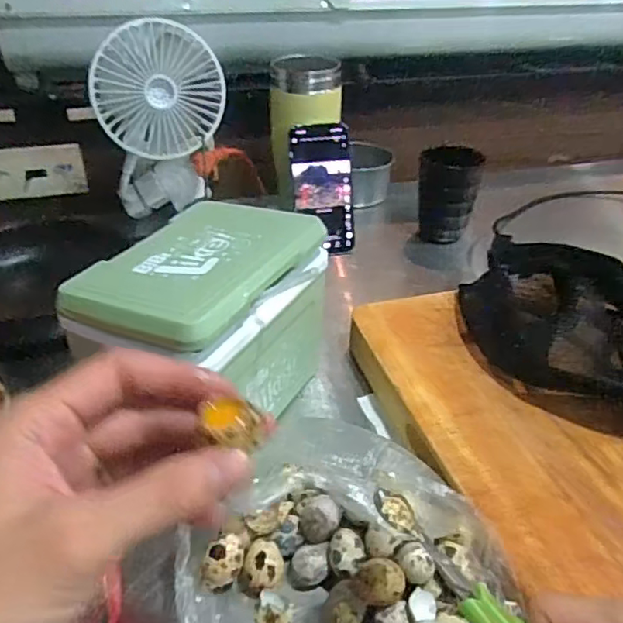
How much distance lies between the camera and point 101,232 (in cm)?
77.1

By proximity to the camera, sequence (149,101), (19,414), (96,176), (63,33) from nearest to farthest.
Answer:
(19,414) < (149,101) < (63,33) < (96,176)

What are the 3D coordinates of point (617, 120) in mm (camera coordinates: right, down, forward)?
(525, -328, 1018)

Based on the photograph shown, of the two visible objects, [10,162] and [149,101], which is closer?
[149,101]

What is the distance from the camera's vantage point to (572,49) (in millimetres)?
960

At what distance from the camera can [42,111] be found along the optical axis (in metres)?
0.744

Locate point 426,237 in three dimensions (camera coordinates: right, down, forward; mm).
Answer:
(150, -96, 770)

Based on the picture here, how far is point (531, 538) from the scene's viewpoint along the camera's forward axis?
1.192ft

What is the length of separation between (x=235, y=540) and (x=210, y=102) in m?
0.478

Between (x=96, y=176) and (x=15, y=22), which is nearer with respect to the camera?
(x=15, y=22)

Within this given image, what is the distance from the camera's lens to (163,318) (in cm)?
36.5

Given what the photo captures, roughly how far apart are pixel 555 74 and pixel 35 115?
79.4 cm

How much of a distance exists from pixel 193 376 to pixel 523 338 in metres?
0.362

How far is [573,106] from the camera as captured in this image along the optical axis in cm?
100.3

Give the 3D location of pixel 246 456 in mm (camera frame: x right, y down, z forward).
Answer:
(-25, 55, 223)

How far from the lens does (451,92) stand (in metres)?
0.942

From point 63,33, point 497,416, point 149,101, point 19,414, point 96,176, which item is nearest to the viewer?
point 19,414

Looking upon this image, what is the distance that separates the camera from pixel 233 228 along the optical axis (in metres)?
0.461

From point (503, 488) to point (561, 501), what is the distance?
1.47 inches

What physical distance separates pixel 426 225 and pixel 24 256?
1.570 ft

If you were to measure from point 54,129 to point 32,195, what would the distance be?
9.6cm

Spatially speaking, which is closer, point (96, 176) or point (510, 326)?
point (510, 326)

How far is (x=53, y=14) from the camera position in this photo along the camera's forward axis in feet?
2.240
